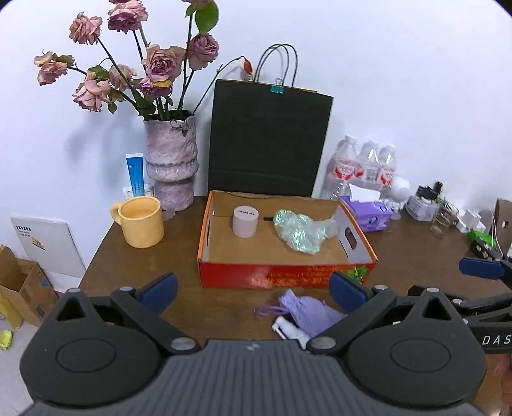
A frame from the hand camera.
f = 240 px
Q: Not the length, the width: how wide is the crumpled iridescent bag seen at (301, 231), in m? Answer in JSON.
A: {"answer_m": 0.122}
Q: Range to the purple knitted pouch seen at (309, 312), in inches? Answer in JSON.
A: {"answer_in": 13.3}
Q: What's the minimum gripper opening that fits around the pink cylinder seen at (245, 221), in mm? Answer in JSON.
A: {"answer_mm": 54}
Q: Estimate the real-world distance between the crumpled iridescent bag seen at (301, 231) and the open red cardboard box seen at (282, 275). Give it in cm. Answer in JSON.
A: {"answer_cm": 13.4}
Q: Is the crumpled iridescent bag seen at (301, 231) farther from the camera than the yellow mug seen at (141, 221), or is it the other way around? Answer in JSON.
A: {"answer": "crumpled iridescent bag"}
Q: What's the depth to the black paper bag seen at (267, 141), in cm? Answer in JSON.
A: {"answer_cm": 49.3}
